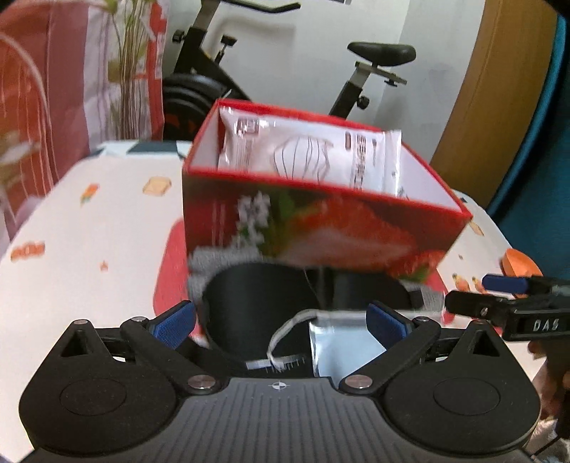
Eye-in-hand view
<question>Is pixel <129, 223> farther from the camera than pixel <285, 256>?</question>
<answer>Yes</answer>
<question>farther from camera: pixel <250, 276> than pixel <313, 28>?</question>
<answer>No</answer>
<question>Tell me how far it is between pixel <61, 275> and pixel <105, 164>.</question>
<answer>26.5 centimetres</answer>
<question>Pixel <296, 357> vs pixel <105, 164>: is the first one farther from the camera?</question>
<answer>No</answer>
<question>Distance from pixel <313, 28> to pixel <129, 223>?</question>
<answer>109.6 centimetres</answer>
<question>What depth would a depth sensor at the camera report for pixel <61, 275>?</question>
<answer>22.9 centimetres</answer>
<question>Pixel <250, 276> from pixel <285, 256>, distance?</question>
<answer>4.5 centimetres</answer>
